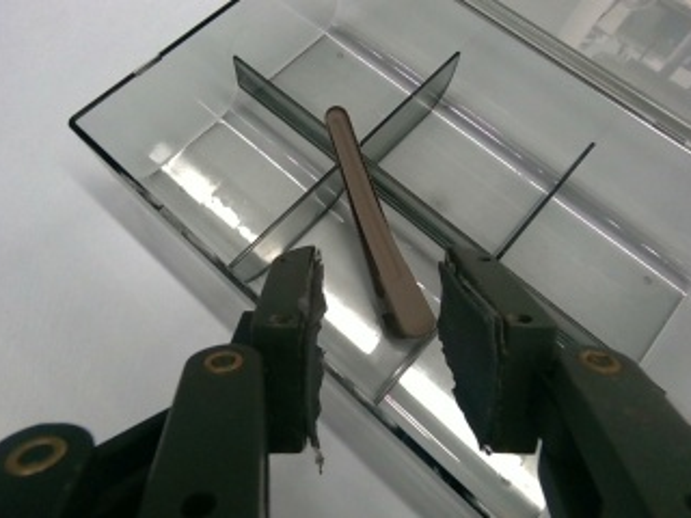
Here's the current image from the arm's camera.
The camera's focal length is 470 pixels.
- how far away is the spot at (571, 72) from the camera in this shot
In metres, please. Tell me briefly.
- 0.154 m.
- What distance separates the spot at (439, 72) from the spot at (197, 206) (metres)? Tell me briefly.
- Close to 0.104 m.
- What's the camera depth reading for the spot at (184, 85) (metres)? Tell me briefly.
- 0.165 m.
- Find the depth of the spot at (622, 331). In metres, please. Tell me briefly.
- Looks like 0.165 m.
